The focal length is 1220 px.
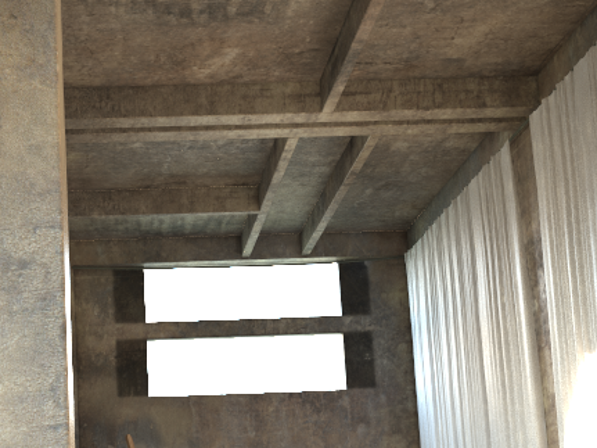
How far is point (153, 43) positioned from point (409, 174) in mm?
8483

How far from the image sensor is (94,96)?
19.9 m

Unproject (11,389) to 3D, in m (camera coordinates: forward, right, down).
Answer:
(4.56, -1.10, 0.63)

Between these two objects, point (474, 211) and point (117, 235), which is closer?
point (474, 211)

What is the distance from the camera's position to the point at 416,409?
2894 centimetres

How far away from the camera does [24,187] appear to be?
4.79 m

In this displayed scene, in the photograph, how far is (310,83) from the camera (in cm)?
2053

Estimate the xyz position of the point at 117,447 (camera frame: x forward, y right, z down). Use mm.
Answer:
(27653, -4182, 5150)

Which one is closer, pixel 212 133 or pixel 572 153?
pixel 572 153

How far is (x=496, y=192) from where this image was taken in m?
22.5

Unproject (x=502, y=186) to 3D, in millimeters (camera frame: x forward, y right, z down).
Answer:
(22365, 3568, -613)

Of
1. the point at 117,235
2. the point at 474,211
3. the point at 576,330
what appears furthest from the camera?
the point at 117,235

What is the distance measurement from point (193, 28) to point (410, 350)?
521 inches

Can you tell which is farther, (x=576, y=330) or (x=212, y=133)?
(x=212, y=133)

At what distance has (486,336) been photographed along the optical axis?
75.9 ft

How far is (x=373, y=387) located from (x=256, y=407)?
9.23 feet

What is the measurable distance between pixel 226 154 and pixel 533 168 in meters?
5.82

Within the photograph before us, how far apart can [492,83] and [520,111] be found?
2.20 ft

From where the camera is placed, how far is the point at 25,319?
4.64 m

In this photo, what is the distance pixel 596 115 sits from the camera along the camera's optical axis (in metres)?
18.2

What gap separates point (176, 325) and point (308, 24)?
11873 mm

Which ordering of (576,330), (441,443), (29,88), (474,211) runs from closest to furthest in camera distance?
(29,88)
(576,330)
(474,211)
(441,443)

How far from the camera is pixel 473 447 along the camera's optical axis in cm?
2398
